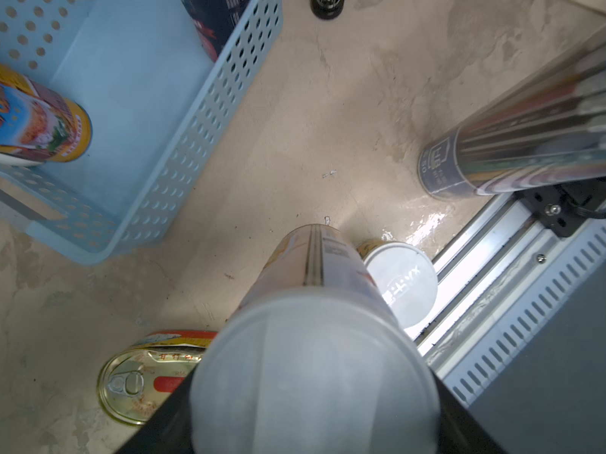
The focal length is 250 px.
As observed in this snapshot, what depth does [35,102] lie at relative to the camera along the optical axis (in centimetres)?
22.2

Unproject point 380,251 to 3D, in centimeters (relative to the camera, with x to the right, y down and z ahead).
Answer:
(6.1, 1.7, 19.8)

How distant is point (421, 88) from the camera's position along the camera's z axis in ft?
0.88

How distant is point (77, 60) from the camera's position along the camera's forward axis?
0.902ft

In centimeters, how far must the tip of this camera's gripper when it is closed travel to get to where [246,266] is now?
19.1

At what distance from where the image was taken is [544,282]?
262 millimetres

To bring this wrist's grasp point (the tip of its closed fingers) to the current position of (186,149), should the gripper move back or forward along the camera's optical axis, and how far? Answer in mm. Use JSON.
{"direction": "forward", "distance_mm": 112}

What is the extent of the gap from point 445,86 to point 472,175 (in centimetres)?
13.6

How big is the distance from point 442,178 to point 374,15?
0.610 ft

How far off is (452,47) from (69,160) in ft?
1.39

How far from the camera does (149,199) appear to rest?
0.20m

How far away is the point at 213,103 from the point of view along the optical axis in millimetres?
207

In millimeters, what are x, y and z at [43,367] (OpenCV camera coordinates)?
(-272, 139, 284)

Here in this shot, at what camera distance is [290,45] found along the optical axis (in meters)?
0.27

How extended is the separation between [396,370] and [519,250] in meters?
0.29

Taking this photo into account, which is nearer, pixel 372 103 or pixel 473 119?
pixel 473 119

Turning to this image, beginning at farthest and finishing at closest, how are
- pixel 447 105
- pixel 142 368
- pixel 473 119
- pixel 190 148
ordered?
pixel 447 105
pixel 142 368
pixel 190 148
pixel 473 119

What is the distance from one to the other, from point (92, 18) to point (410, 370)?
0.41m

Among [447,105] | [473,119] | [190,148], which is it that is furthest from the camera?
[447,105]

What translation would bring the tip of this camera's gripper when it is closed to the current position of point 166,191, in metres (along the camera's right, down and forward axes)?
(-0.118, -0.076, 0.122)

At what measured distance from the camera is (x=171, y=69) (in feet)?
0.90

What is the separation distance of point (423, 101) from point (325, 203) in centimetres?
15.0

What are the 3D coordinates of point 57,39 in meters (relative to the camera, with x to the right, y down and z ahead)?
(-0.243, -0.175, 0.259)

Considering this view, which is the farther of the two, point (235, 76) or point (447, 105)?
point (447, 105)

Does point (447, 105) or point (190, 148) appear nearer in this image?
point (190, 148)

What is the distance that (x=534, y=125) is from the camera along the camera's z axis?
12.8cm

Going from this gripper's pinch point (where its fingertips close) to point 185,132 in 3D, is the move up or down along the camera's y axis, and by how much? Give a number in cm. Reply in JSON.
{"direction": "up", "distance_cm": 11.4}
